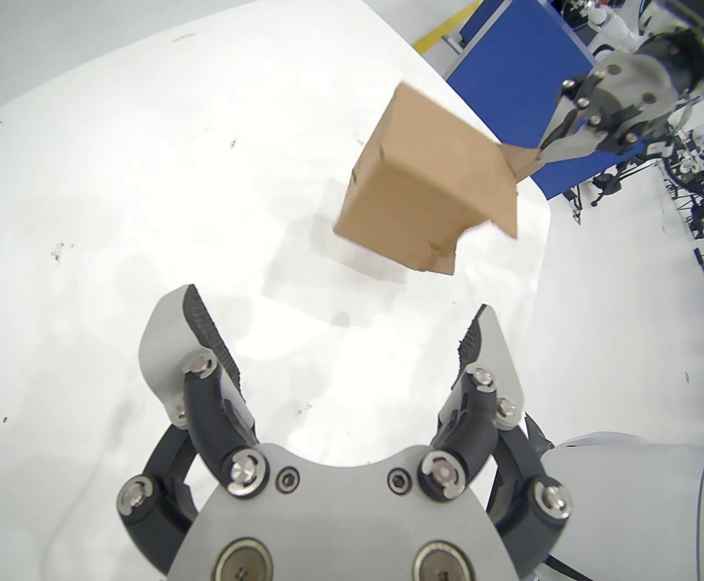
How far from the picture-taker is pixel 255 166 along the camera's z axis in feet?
0.858

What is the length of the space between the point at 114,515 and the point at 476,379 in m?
0.230

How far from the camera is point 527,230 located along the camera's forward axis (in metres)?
0.460

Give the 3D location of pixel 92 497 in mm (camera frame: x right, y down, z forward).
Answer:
(-159, 126, 149)

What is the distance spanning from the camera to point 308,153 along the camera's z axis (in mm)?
294

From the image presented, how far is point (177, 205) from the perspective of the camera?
0.220 meters

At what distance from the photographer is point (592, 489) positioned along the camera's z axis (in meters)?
0.297

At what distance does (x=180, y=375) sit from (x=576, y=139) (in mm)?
321

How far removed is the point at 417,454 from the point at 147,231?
0.799ft

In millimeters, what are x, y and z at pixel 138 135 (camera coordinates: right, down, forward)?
(-181, -144, 220)

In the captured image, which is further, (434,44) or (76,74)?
(434,44)

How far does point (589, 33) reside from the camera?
4.472ft

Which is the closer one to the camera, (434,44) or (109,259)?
(109,259)

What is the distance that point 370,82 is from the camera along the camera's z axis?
37.6cm

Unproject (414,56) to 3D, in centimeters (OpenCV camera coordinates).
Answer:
(12.9, -43.4, 45.0)

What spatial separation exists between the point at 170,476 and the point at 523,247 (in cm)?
53.0

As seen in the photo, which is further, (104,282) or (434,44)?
(434,44)

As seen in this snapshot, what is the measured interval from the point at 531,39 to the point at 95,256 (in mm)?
1129

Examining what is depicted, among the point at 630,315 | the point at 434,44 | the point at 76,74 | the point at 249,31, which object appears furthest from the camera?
the point at 630,315

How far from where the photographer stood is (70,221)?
0.601 feet

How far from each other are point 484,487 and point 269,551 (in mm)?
329

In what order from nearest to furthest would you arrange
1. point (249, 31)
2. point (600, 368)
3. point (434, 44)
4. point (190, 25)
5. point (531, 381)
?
point (190, 25)
point (249, 31)
point (531, 381)
point (600, 368)
point (434, 44)

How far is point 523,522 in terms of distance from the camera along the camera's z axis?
2.25 inches
